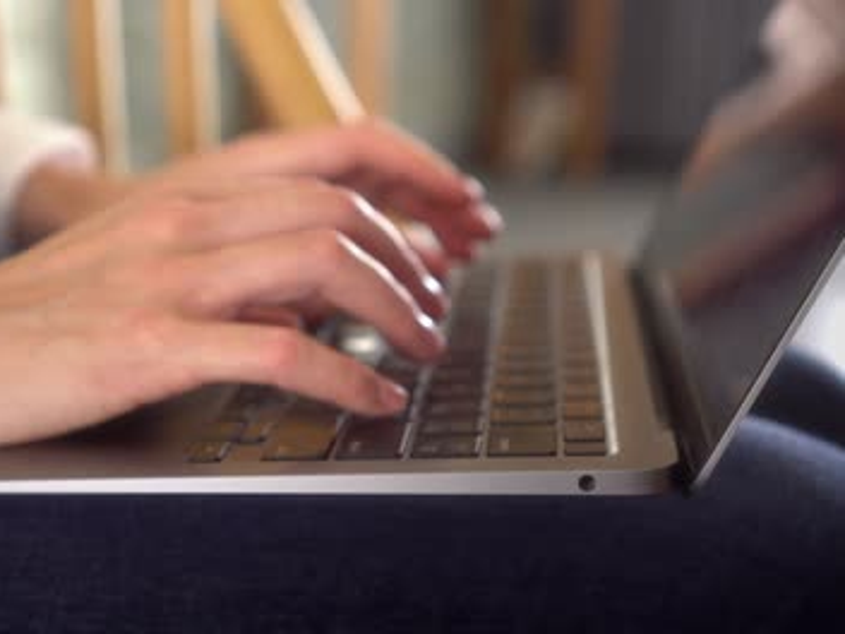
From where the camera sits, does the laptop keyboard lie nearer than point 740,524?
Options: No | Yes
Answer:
No
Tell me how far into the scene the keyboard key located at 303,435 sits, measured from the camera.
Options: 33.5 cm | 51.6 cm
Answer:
51.6 cm
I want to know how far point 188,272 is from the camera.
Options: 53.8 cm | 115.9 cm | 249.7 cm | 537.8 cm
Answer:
53.8 cm
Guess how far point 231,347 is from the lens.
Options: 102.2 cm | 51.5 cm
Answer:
51.5 cm
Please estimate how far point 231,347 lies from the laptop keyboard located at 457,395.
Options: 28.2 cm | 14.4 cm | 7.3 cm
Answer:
7.3 cm
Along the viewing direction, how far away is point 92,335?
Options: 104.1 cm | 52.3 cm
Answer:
52.3 cm
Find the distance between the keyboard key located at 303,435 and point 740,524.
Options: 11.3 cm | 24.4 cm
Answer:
11.3 cm
